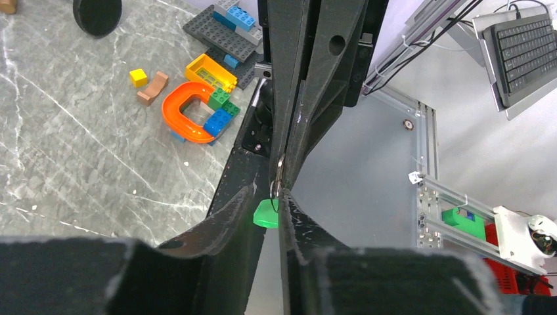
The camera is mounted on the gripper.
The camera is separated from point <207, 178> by 56.7 cm.
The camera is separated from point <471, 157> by 135.0 cm.
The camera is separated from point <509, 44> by 50.6 cm.
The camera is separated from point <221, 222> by 9.5 cm.
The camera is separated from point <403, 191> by 76.1 cm.
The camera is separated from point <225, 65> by 68.6 cm.
